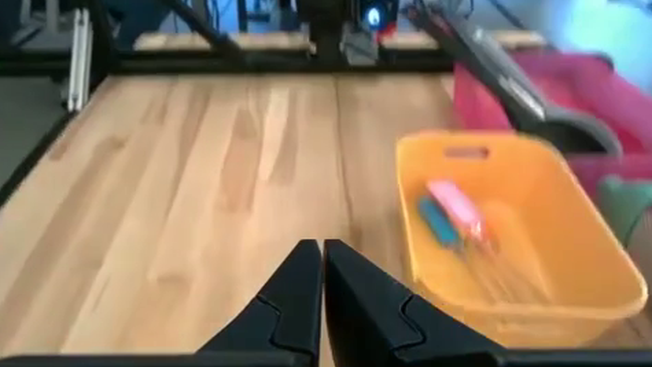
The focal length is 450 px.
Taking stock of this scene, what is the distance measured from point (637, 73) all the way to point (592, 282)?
2.996 metres

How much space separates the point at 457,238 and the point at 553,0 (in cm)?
416.3

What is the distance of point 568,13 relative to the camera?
3608 millimetres

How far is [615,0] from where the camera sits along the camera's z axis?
384.4 centimetres

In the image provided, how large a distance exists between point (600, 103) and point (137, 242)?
60.0 centimetres

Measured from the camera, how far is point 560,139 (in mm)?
522

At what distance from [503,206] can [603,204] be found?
84mm

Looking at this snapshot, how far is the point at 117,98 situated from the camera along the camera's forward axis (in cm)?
65.3

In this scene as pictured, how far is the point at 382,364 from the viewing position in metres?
0.067

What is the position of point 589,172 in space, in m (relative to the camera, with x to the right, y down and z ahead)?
(0.249, -0.010, 0.446)

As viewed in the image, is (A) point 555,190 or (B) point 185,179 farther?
(B) point 185,179

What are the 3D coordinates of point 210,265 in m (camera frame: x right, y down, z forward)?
(-0.106, 0.076, 0.404)

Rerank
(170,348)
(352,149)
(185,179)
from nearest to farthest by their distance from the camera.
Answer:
1. (170,348)
2. (185,179)
3. (352,149)

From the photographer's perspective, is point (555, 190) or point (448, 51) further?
point (448, 51)

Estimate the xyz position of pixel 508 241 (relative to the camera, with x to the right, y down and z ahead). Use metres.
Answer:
(0.170, 0.054, 0.436)

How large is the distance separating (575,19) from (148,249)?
12.689 feet

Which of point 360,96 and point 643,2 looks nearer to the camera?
point 360,96

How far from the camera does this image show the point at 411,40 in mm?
809

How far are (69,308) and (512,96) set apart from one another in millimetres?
522

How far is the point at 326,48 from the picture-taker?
28.12 inches

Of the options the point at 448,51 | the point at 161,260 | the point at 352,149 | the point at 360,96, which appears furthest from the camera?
the point at 360,96

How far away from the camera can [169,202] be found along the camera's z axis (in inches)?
18.54

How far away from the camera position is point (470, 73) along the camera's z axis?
599mm
